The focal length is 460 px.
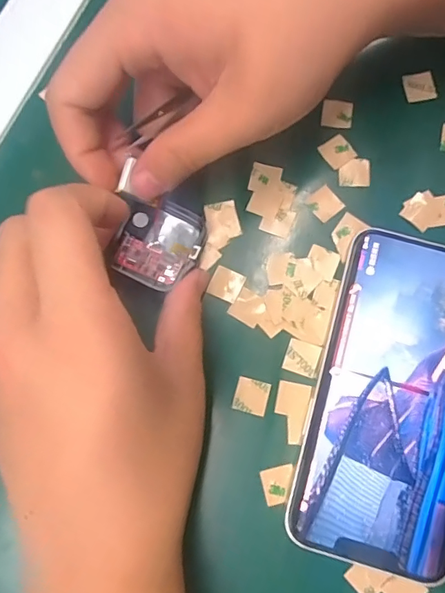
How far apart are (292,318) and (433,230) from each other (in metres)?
0.08

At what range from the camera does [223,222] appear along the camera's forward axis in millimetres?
231

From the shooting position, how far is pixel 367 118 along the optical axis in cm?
24.3

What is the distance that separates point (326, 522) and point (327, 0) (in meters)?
0.20

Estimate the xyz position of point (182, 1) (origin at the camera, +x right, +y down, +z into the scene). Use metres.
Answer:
(-0.014, -0.102, 0.162)

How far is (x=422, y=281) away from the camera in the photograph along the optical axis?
0.712ft

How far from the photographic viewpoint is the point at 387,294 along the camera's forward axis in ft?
0.71

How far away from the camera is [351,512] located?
19.6 centimetres

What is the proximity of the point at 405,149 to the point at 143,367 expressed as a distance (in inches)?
6.94

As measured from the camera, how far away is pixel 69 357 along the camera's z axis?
143mm

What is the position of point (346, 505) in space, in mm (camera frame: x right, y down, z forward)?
(52, 88, 196)

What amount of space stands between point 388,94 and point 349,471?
0.19 metres

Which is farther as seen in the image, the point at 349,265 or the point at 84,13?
the point at 84,13

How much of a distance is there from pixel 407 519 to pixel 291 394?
0.228 ft

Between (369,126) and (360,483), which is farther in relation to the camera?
(369,126)

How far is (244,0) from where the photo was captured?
6.51 inches

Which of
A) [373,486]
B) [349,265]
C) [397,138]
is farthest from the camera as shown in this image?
[397,138]

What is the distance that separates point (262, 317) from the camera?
221mm

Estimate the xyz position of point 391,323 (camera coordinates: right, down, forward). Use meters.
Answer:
(0.078, 0.012, 0.214)

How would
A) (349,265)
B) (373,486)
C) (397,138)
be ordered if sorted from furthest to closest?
(397,138)
(349,265)
(373,486)

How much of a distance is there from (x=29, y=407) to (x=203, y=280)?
9.2cm

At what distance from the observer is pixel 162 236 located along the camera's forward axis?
0.734ft

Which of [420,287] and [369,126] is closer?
[420,287]
